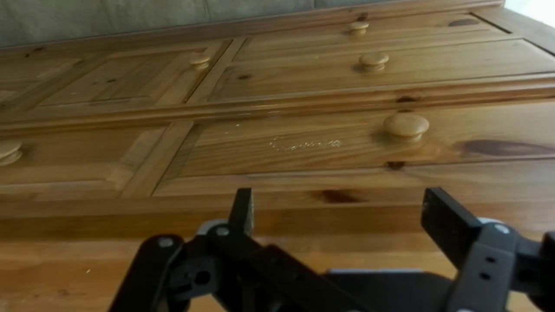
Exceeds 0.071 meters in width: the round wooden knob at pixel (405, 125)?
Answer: no
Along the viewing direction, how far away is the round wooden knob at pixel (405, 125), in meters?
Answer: 0.359 meters
